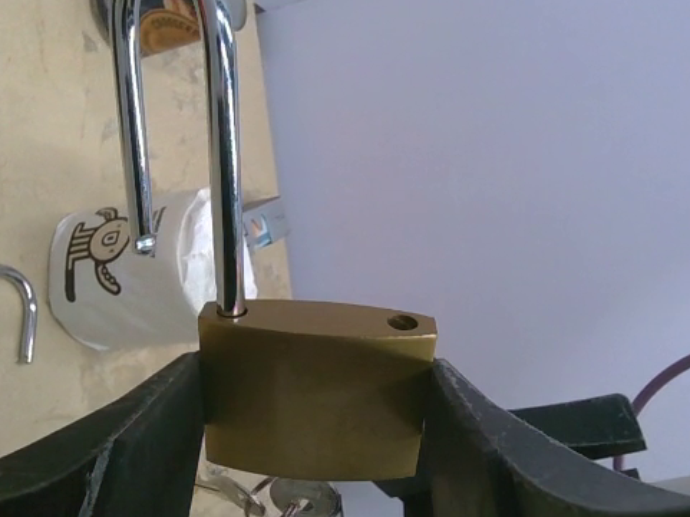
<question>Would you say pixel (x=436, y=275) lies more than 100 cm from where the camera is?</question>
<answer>No.</answer>
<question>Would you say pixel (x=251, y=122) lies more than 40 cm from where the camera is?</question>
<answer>Yes.</answer>
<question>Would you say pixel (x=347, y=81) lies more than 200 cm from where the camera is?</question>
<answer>No.</answer>
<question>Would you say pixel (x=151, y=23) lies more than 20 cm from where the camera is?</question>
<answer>Yes.</answer>
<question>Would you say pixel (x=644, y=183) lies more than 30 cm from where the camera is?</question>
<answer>Yes.</answer>
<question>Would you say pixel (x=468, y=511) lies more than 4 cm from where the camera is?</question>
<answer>Yes.</answer>
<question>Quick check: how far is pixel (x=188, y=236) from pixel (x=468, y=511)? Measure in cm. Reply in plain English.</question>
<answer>That's roughly 30.5 cm.</answer>
